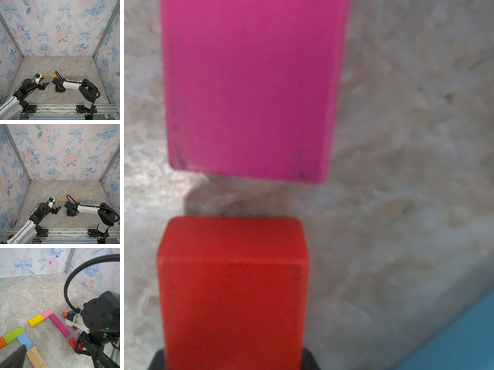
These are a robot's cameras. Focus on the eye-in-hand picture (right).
The red block located at (233, 288) lies at a distance from point (330, 266) of about 1.0 in.
Point (225, 168) lies at a distance from point (459, 131) of about 1.8 in.
Point (212, 228) lies at a distance from point (391, 80) of about 1.8 in.
Point (296, 254) lies at a distance from point (337, 363) of about 1.7 in.
The camera depth at the red block located at (233, 288) is 2.8 in.
The z-distance from the camera to point (459, 131) is 3.0 in.
